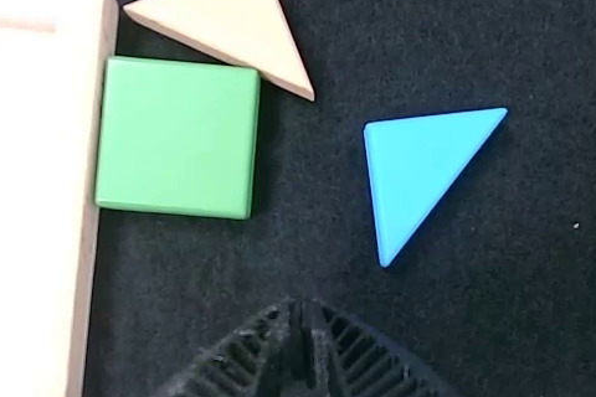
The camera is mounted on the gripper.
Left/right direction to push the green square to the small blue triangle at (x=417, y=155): right.
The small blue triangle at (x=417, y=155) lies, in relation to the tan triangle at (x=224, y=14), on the right side of it in the image.
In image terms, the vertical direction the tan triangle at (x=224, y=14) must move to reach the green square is down.
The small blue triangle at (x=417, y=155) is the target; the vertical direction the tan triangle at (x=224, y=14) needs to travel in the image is down.
